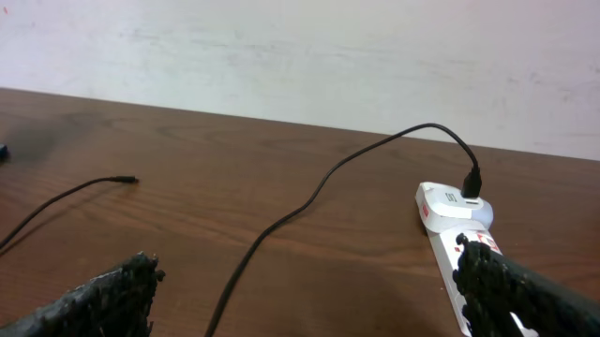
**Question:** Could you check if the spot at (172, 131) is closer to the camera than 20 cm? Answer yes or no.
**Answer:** No.

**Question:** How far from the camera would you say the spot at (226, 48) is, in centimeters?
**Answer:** 57.2

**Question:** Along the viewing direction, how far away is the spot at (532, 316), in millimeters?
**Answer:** 65

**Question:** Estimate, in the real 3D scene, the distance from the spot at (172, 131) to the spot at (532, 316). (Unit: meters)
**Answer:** 0.569

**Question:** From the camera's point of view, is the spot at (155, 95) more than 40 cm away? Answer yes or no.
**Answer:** Yes.

